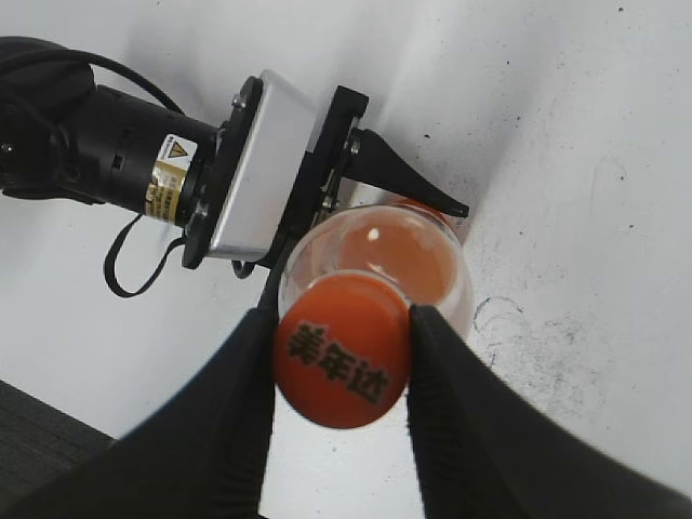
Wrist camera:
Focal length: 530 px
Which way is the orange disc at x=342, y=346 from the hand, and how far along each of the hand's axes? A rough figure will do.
Move the gripper 0 mm to the left, 9 mm up and 11 mm back.
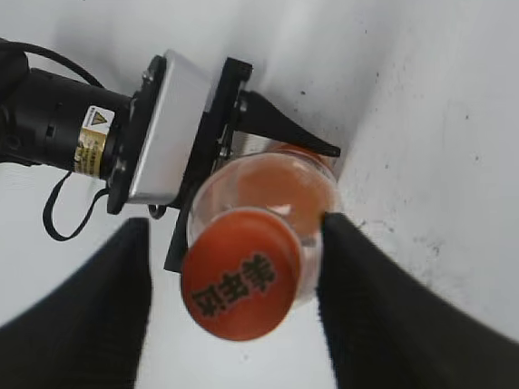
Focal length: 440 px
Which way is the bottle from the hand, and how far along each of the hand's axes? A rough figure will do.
Move the gripper 5 mm to the right, 6 mm up and 3 mm back.
